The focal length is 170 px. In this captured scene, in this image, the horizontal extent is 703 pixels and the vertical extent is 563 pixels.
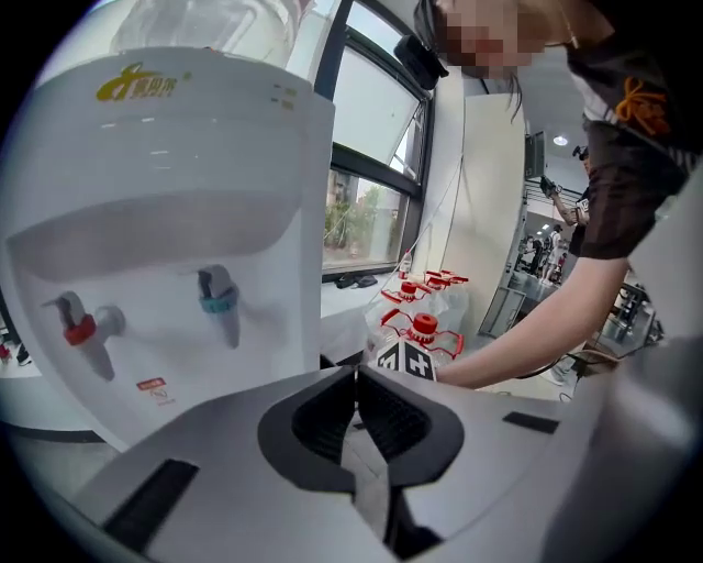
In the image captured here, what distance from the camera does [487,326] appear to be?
1.033 metres

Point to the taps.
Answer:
(219, 304)

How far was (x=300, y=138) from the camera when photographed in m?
0.093

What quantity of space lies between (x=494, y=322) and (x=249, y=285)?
154.2 cm

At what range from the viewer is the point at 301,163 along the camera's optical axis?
10.3 centimetres

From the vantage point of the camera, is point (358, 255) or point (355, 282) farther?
point (358, 255)

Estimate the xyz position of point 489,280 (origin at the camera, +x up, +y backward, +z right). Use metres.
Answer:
(0.017, -0.922, 0.891)

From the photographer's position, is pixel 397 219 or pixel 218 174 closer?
pixel 218 174

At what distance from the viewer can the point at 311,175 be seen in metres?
0.112

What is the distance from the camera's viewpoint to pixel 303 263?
14.0 cm

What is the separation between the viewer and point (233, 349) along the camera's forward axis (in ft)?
0.403

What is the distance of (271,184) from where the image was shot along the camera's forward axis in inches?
3.78

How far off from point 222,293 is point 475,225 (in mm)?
1301

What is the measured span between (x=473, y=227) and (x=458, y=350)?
0.972 metres

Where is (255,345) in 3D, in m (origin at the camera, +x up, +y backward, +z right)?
(-0.059, -0.138, -0.094)

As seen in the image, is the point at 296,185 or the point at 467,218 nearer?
the point at 296,185

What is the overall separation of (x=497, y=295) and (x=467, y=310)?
234 millimetres

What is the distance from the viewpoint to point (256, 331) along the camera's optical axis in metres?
0.133
